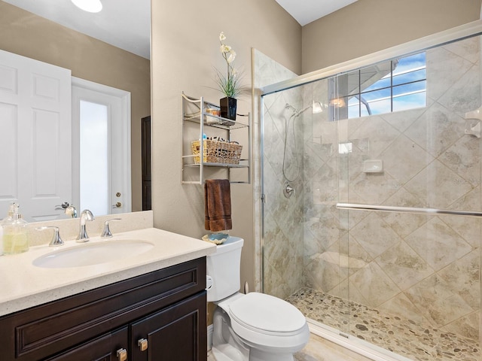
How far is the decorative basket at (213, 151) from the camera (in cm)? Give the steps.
Edge pixels: (191, 151), (241, 152)
Real size ≈ 31.4 cm
Apparent size = √((241 − 191)² + (152 − 151)²) = 50 px
Focal length ≈ 260 px
Distance = focal length × real size ÷ apparent size = 260 × 31.4 ÷ 50 = 163.3 cm
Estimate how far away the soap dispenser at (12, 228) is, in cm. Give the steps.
Edge pixels: (13, 202), (16, 253)
Real size ≈ 19.7 cm
Apparent size = √((16 − 13)² + (253 − 202)²) = 51 px
Distance = focal length × real size ÷ apparent size = 260 × 19.7 ÷ 51 = 100.4 cm
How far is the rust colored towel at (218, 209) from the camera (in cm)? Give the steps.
Edge pixels: (216, 179), (218, 232)
Real size ≈ 34.1 cm
Apparent size = √((218 − 216)² + (232 − 179)²) = 53 px
Distance = focal length × real size ÷ apparent size = 260 × 34.1 ÷ 53 = 167.3 cm
